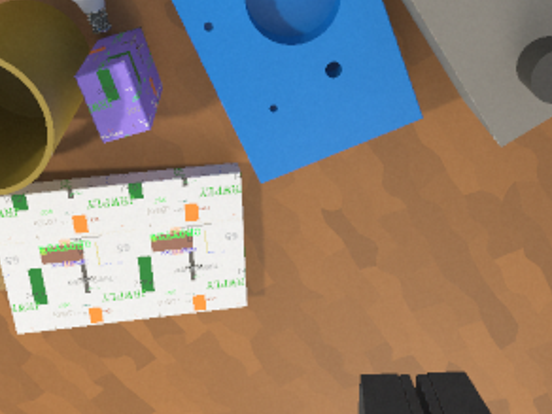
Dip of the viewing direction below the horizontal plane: 62 deg
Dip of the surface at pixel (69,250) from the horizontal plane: 8 deg
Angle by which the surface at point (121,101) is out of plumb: 90 deg
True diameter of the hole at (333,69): 0.9 cm
